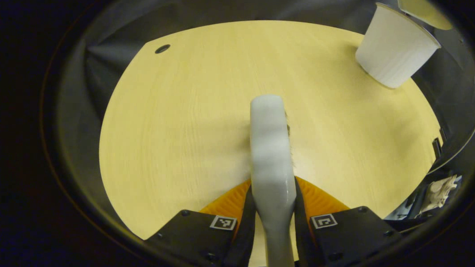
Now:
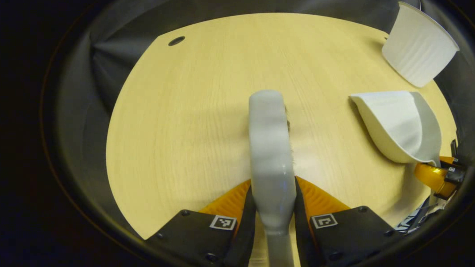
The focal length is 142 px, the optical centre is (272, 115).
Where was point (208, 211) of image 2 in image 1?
on the gripper
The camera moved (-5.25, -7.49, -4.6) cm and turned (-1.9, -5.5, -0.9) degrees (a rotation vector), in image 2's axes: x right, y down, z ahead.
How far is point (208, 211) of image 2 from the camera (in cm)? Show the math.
In image 1: it moves with the camera, so can't triangulate
Depth ≈ 7.5 cm
